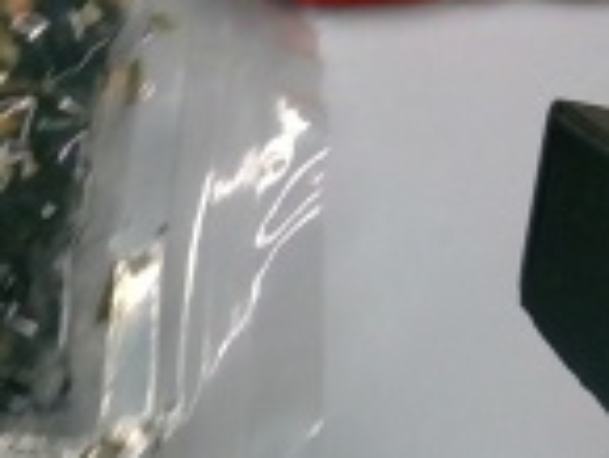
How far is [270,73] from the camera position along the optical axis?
22.4 centimetres

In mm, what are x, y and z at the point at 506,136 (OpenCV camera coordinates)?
(51, -24, 244)

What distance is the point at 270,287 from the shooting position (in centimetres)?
20.3

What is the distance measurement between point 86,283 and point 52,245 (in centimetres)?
1.1

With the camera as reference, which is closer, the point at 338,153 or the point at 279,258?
the point at 279,258

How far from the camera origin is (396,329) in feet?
0.675

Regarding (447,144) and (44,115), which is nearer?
(44,115)

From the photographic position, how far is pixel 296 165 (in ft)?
0.717

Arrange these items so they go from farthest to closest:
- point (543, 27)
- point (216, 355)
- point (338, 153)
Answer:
1. point (543, 27)
2. point (338, 153)
3. point (216, 355)

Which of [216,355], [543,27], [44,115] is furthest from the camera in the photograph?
[543,27]

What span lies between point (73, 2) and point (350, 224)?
0.088 meters

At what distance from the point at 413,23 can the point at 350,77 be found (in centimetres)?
3.0

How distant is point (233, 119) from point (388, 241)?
46 millimetres

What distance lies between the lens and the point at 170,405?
16.8 centimetres

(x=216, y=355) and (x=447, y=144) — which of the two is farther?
(x=447, y=144)

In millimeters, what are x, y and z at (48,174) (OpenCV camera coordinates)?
(-55, -12, 191)

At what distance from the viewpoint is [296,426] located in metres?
0.188

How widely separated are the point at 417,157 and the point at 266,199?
4.5 cm

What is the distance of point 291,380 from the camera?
0.634 feet

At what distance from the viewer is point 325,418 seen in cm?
19.1

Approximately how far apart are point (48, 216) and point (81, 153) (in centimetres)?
1.8

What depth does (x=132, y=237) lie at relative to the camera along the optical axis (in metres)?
0.187

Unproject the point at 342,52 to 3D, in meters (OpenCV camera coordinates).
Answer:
(0.009, -0.047, 0.248)
